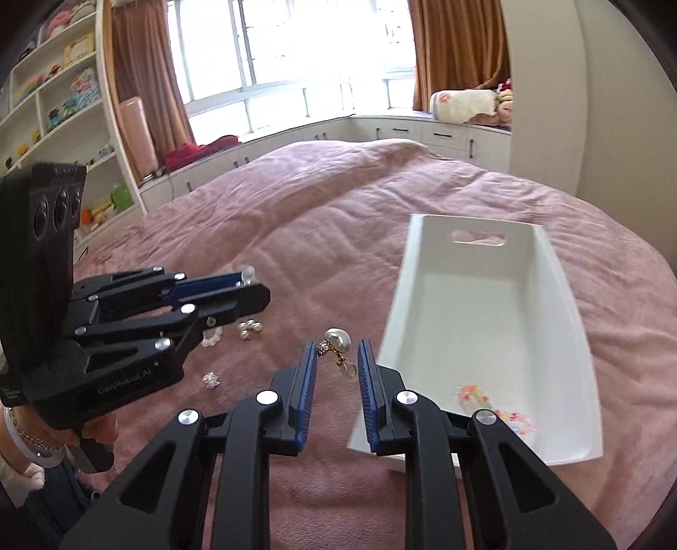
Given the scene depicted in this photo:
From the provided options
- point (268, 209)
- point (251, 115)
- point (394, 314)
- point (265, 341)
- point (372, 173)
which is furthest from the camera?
point (251, 115)

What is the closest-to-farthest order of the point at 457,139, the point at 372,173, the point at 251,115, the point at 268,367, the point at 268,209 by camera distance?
the point at 268,367, the point at 268,209, the point at 372,173, the point at 457,139, the point at 251,115

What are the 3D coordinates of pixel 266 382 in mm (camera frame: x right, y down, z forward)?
(-84, 118, 281)

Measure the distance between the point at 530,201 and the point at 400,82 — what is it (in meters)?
2.271

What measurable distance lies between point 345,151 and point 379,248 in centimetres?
56.9

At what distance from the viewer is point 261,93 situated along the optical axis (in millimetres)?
1860

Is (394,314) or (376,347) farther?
(376,347)

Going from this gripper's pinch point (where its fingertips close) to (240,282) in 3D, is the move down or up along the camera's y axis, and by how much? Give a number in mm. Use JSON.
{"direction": "up", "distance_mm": 36}

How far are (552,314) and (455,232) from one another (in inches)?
7.11

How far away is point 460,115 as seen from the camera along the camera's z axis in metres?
1.244

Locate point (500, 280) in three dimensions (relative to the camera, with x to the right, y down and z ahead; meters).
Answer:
(0.239, -0.002, 0.331)

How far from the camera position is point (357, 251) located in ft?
1.406

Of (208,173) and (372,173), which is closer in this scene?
(372,173)

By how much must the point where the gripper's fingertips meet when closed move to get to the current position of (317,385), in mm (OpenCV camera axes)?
(-24, 78, 143)

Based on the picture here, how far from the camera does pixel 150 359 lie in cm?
7.6

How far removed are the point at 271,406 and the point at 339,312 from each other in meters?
0.265

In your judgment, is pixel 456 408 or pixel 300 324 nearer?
pixel 456 408

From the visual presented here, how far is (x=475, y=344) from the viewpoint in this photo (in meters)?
0.273

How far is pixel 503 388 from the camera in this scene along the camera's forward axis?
0.222m

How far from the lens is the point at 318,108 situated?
236.1cm

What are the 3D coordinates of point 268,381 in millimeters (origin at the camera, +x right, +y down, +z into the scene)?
(-81, 117, 281)

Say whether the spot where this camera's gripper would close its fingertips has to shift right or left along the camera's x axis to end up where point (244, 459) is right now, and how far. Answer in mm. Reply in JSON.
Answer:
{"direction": "left", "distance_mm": 25}

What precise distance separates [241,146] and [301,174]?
1179mm

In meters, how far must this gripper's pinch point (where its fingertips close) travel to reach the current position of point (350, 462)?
0.159

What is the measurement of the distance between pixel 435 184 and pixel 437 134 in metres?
1.252

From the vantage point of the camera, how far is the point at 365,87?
2.252 metres

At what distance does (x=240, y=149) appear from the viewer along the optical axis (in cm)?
149.3
